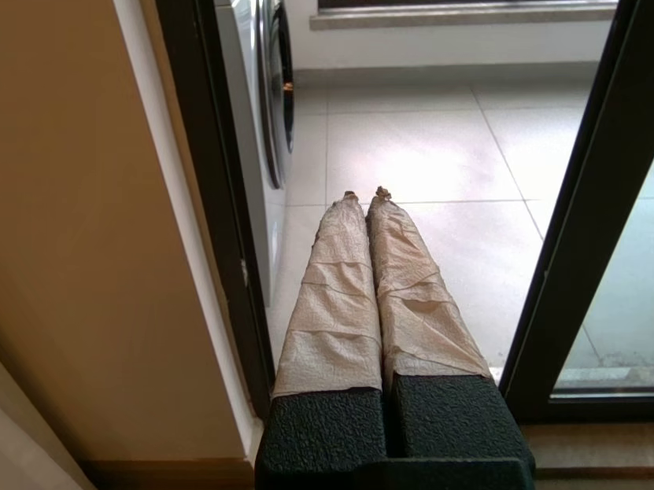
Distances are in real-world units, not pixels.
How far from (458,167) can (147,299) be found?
1.172 metres

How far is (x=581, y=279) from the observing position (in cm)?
73.7

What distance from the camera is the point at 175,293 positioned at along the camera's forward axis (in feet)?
2.038

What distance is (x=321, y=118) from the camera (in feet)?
5.865

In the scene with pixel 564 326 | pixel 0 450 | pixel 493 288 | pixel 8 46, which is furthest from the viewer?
pixel 493 288

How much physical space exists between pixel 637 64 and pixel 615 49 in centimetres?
2.6

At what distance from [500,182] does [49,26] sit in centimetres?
132.8

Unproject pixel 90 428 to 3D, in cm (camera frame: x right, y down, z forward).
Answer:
(-35.7, 27.7, 77.0)

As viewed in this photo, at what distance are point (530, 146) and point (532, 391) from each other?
0.943m

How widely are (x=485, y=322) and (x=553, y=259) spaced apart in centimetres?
48.5

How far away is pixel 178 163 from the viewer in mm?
574

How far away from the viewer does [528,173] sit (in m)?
1.546

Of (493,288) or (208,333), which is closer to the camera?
(208,333)

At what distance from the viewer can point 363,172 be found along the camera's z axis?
157.8cm

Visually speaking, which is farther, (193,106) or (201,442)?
(201,442)

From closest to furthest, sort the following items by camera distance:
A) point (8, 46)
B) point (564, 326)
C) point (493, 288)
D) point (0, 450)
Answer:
1. point (8, 46)
2. point (0, 450)
3. point (564, 326)
4. point (493, 288)

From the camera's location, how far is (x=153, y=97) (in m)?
0.497

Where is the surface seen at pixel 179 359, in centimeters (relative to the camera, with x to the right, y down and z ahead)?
(-20.2, 15.7, 70.0)

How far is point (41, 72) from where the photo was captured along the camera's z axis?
1.443 feet

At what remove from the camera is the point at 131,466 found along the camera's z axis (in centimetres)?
86.2

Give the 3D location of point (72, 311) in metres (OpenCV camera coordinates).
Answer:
(-0.309, 0.080, 0.617)

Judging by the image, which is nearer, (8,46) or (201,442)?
(8,46)

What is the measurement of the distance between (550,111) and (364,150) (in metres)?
0.664
